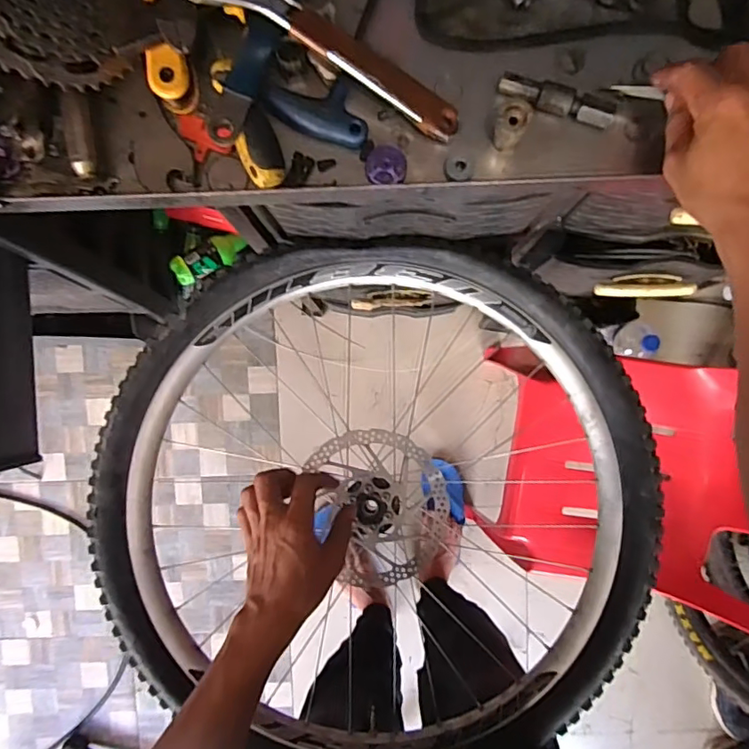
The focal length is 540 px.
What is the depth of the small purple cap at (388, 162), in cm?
45.5
